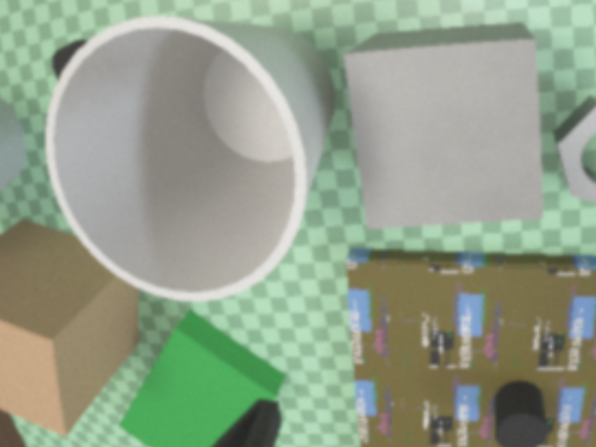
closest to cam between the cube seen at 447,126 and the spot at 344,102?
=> the cube seen at 447,126
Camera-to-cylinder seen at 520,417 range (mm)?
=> approximately 260 millimeters
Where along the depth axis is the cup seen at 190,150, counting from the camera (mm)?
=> approximately 266 millimeters
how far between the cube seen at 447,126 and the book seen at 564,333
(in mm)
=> approximately 129 millimeters
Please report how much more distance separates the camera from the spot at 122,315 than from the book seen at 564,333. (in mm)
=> approximately 52 millimeters
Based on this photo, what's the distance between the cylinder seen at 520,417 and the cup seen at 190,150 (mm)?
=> approximately 182 millimeters
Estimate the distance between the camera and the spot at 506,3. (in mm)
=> approximately 232 millimeters
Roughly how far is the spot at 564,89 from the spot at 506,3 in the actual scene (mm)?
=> approximately 43 millimeters
